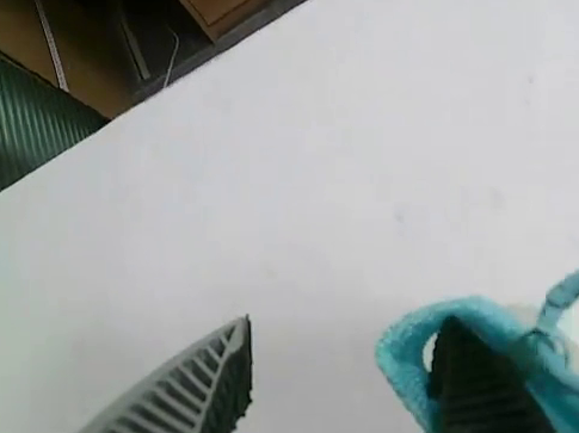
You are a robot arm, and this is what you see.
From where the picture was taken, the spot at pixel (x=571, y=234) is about 26.1 cm away.
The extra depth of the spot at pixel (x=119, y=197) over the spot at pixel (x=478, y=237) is 9.2 cm.
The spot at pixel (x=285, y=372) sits 29.7 cm from the camera.
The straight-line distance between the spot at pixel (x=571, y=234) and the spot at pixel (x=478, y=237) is 4.1 cm.
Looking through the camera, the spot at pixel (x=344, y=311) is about 29.2 cm away.
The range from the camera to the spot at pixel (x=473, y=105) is 29.2 cm.
